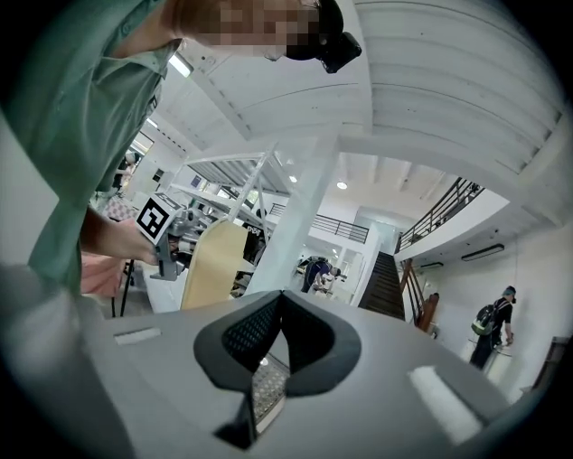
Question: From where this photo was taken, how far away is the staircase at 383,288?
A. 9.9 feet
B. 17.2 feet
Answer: A. 9.9 feet

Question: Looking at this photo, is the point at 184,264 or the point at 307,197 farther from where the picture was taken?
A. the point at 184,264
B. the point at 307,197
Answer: B. the point at 307,197

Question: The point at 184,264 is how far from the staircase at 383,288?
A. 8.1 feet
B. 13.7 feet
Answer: B. 13.7 feet

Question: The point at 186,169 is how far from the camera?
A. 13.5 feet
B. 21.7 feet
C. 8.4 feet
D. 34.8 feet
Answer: A. 13.5 feet

